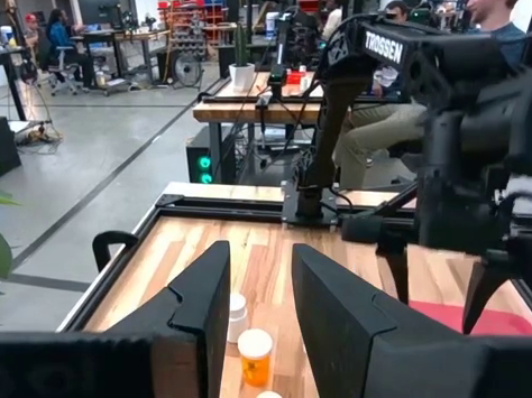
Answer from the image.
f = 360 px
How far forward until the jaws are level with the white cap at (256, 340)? around 297 mm
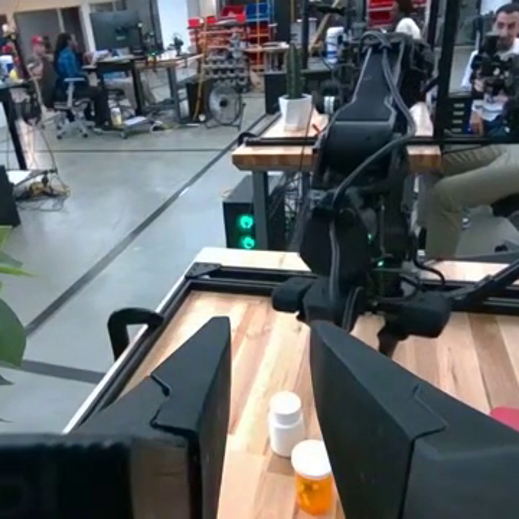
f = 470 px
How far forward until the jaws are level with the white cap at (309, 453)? around 290 mm
